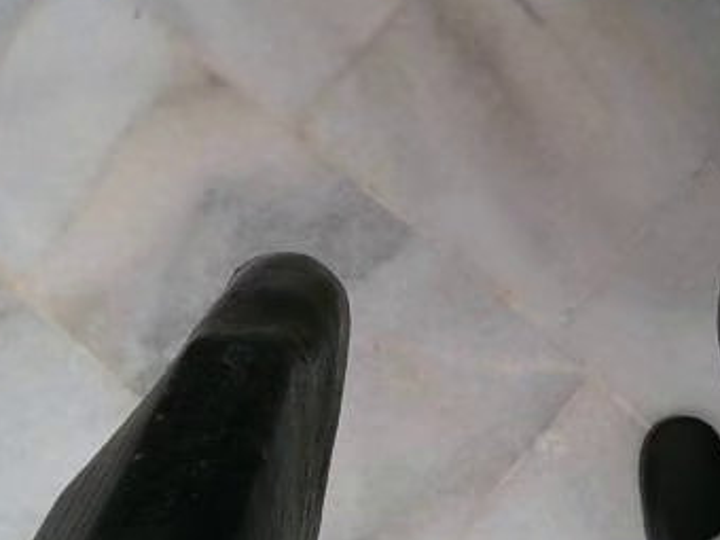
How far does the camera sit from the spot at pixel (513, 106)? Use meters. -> I'd say 0.681 meters.
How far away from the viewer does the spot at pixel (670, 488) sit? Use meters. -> It's about 0.589 meters away.
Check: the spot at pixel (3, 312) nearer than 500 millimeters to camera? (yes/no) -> no
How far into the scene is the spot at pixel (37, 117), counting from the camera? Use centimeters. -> Estimated at 78.2 centimeters.
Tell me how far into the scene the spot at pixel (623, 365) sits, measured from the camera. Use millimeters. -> Roughly 639 millimeters.
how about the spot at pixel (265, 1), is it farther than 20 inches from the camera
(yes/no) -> yes
